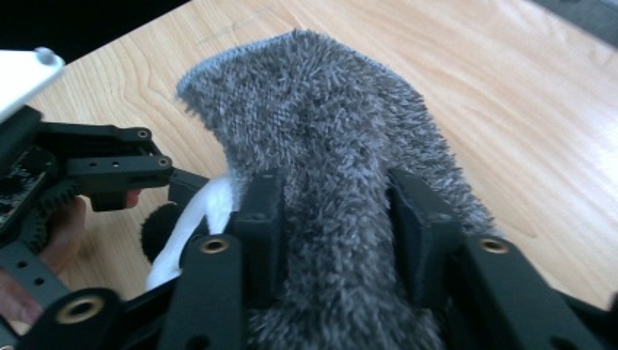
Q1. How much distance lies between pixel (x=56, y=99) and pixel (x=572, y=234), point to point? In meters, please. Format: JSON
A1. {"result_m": 0.461}

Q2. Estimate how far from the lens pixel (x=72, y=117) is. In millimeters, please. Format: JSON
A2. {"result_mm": 306}

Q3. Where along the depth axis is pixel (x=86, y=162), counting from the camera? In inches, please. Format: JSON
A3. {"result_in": 6.4}

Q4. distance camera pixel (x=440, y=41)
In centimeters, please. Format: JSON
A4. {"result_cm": 29.9}

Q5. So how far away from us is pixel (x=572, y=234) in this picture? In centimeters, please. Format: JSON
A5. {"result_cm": 21.2}

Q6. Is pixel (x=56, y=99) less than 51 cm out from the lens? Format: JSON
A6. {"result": true}

